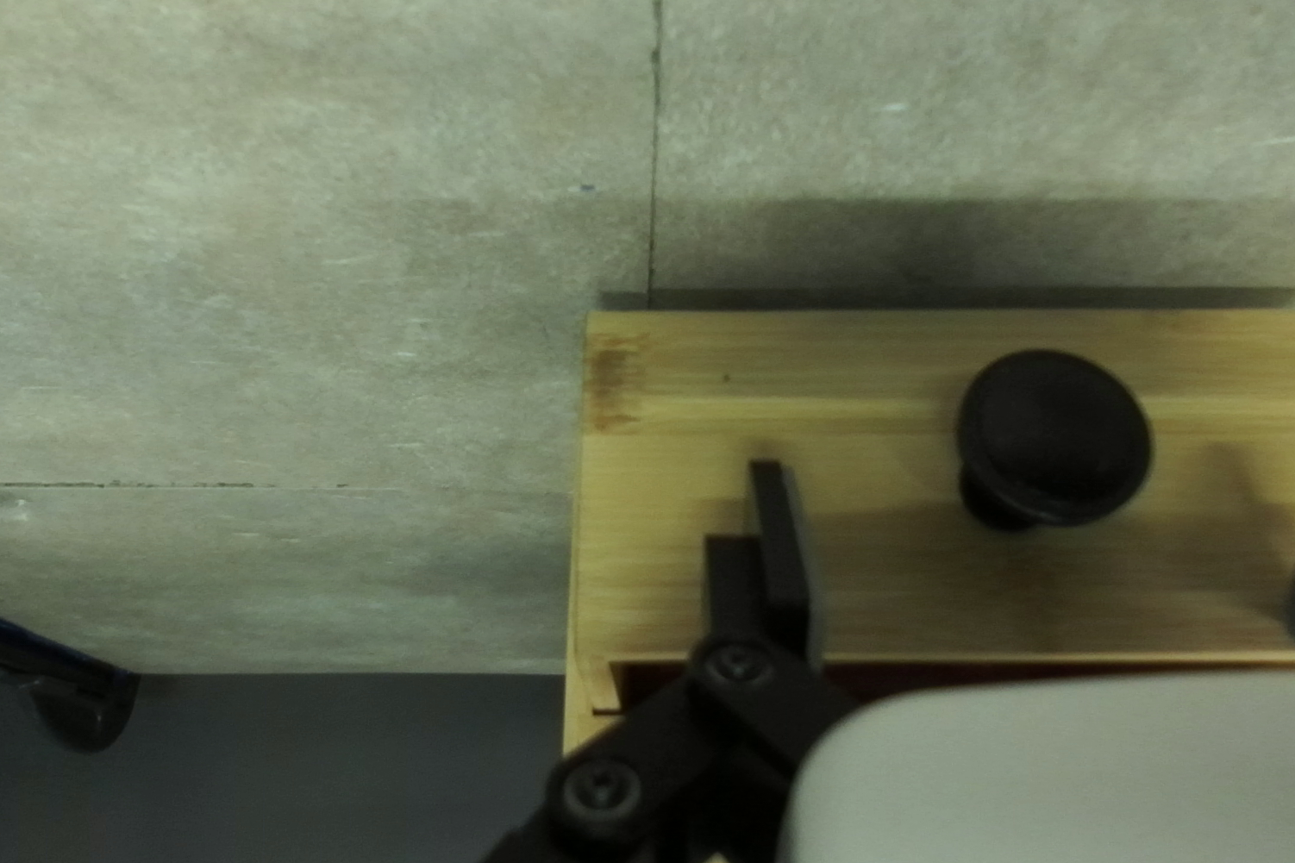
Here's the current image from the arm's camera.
The estimated width of the knob is 1.3 inches.
A straight line from the pulled-out drawer at pixel (868, 381) to the knob at pixel (1061, 432) would be 1.4 inches long.
Seen from the camera, the pulled-out drawer lies at a depth of 6.9 inches.
